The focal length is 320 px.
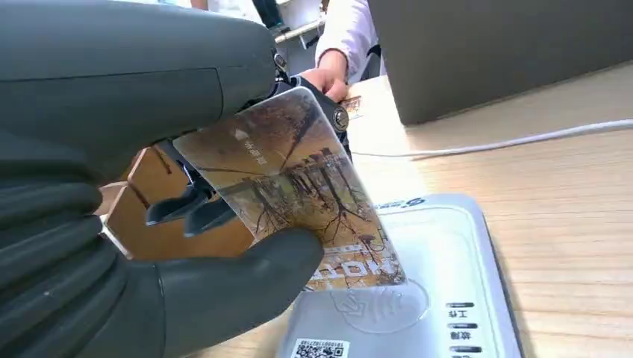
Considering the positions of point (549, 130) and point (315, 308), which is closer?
point (315, 308)

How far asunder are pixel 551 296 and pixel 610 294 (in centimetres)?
1.8

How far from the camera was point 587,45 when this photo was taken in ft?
0.783

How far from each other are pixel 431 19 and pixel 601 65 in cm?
14.9

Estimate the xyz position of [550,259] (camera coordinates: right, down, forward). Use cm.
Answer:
(10.0, 3.4, 13.7)

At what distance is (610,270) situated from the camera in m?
0.124

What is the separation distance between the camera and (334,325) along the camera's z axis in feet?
0.393

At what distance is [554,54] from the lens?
9.59 inches

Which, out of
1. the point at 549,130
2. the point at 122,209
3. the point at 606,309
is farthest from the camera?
the point at 549,130

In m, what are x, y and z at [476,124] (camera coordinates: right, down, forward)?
(0.127, -0.046, 0.261)

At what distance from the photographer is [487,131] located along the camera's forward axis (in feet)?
0.805

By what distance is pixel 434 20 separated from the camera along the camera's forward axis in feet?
0.731

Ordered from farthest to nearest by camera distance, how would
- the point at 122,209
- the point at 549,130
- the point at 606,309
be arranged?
the point at 549,130, the point at 122,209, the point at 606,309

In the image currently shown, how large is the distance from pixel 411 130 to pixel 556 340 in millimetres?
208

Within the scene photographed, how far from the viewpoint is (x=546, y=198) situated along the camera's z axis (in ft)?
0.550

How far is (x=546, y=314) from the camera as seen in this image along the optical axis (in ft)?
0.391

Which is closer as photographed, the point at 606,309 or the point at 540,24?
the point at 606,309

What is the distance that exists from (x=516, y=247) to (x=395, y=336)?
82 millimetres

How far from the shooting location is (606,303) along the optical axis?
115 mm

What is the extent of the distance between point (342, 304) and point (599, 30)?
0.272m

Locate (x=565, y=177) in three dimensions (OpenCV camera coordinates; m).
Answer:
(0.136, -0.002, 0.176)

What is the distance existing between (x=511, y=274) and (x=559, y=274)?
1.7 cm
